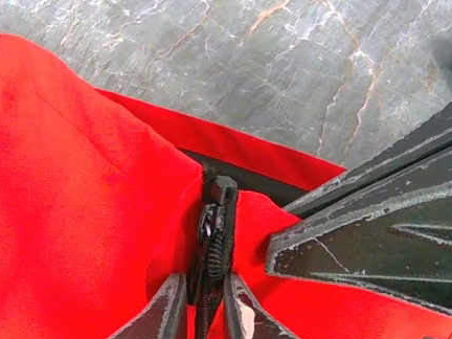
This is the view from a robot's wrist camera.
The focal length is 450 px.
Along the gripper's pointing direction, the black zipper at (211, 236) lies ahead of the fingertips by 7 mm.
